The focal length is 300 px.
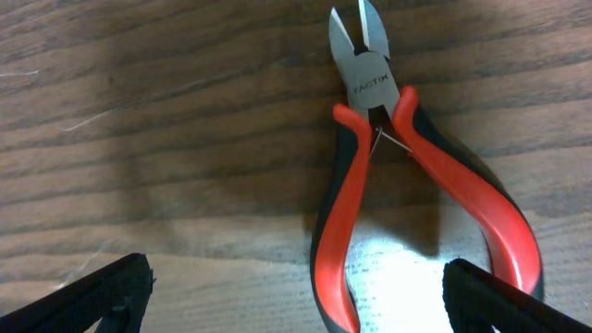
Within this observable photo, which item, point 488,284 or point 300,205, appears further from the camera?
point 300,205

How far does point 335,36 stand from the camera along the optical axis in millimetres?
85

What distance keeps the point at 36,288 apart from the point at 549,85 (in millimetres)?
205

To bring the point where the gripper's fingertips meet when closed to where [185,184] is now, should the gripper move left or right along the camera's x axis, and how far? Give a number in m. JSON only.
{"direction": "left", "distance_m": 0.040}

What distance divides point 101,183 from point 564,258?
0.165m

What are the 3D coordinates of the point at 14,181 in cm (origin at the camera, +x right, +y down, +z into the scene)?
(-11.0, 0.6, 11.5)

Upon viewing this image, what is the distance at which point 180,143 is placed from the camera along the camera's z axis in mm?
104

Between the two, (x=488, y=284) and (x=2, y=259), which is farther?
(x=2, y=259)

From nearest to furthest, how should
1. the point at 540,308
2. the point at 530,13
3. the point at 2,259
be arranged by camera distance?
the point at 540,308 → the point at 530,13 → the point at 2,259

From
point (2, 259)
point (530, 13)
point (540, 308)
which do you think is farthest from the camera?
point (2, 259)

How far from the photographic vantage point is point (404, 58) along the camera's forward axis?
0.295 feet

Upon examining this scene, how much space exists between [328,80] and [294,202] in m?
0.042

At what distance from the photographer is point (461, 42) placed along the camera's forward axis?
3.44 inches

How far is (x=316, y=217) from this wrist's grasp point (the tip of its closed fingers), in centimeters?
2.0

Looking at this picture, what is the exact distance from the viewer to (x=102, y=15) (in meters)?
0.096

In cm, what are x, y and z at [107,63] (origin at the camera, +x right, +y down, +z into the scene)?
(-6.4, -3.5, 10.0)

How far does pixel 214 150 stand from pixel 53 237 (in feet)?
0.261

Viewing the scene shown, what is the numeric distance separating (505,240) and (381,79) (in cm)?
6.0

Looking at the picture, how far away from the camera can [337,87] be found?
94mm

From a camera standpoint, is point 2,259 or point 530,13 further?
point 2,259

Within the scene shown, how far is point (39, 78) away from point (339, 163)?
0.108 m

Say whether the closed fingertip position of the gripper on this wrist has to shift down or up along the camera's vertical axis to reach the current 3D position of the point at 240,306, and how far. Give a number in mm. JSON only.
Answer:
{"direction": "down", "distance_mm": 21}

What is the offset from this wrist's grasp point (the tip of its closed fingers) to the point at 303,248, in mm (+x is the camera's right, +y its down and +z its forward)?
(3, -4, 14)

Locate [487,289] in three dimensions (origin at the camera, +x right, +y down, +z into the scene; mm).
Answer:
(47, 31, 74)

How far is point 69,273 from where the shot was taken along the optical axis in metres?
0.123

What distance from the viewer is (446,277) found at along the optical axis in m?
0.095

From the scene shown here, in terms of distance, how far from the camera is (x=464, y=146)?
0.309ft
